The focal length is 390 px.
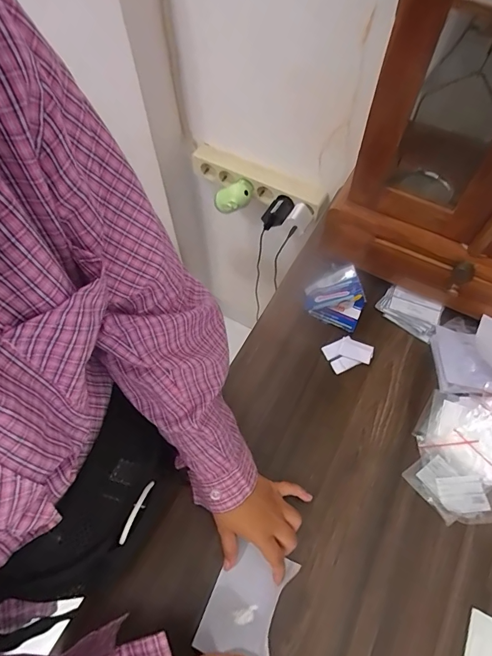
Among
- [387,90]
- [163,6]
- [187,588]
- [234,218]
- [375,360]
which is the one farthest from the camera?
[234,218]

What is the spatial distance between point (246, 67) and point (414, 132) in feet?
0.92

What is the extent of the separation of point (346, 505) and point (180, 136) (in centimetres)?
75.5

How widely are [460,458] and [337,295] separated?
25.1 centimetres

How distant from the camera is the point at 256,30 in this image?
546 millimetres

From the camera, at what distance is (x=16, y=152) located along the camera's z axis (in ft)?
0.64

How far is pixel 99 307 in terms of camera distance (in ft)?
0.87

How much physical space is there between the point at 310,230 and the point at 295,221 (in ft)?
0.24

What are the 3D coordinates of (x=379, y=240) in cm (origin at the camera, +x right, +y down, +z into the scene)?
(18.1, -11.9, 53.1)

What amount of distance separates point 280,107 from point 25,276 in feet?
1.91

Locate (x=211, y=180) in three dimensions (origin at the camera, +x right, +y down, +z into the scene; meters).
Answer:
(-0.074, -0.321, 0.857)

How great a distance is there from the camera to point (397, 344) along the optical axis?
55.6 centimetres

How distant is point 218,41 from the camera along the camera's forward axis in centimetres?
61.6

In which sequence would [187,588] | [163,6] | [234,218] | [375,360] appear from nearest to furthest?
1. [187,588]
2. [375,360]
3. [163,6]
4. [234,218]

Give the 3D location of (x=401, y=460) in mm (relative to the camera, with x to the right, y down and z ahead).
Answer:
(192, 164, 485)

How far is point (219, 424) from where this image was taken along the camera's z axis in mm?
395

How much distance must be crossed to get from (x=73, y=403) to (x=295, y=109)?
58.0 centimetres

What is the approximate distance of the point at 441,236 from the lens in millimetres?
498

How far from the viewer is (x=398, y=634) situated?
399 millimetres

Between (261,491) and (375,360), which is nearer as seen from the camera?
(261,491)

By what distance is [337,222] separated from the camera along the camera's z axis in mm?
542

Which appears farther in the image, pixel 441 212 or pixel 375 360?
pixel 375 360
